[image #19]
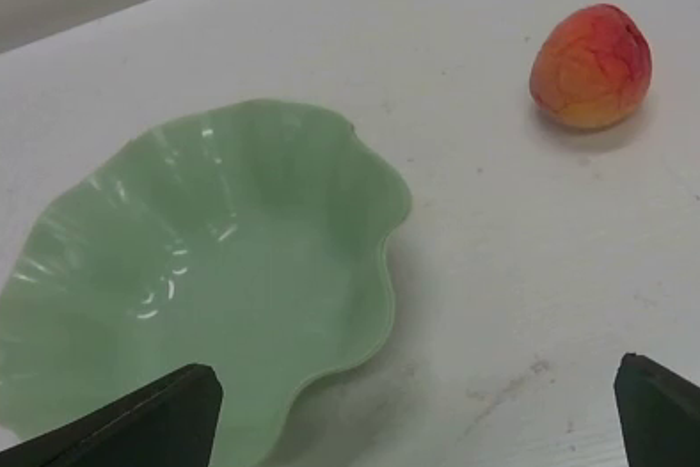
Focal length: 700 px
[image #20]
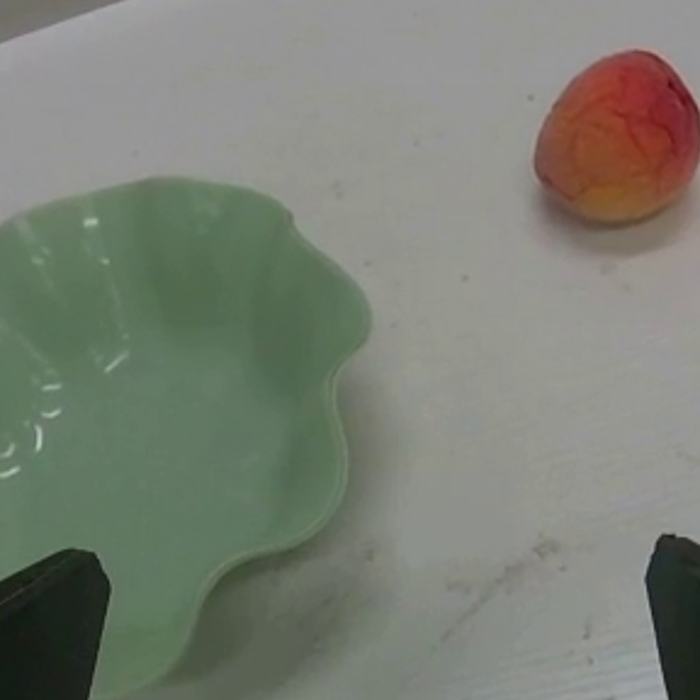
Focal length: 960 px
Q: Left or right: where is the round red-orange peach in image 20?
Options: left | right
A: right
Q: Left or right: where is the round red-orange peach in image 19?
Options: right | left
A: right
